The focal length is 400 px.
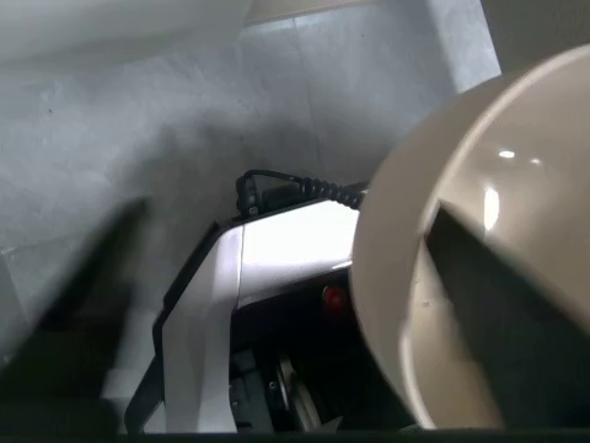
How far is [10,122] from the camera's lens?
561 mm

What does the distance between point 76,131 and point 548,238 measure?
0.62 m

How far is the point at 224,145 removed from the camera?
0.66m

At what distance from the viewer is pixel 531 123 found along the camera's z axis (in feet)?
0.52

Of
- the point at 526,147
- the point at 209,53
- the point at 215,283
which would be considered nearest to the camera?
the point at 526,147

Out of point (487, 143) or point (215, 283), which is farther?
point (215, 283)

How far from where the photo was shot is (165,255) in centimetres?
68.8

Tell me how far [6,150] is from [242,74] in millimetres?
383

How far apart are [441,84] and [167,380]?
656 mm

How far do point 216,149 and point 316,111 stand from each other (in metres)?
0.18

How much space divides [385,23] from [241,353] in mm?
567

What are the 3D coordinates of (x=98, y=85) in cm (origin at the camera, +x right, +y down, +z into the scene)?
(-29.7, -20.6, 58.1)

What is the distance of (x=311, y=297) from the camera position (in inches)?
20.00

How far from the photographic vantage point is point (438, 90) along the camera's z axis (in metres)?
0.74

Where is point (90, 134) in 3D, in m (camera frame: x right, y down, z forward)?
(-0.319, -0.136, 0.598)

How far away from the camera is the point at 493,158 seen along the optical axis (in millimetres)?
170

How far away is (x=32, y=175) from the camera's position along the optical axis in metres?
0.59

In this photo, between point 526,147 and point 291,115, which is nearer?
point 526,147

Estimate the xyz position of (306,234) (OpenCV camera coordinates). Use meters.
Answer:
(0.013, 0.015, 0.483)

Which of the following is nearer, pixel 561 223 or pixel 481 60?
pixel 561 223

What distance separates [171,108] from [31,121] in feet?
0.69

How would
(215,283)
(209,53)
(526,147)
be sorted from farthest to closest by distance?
(209,53) > (215,283) > (526,147)

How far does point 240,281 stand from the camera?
1.557ft
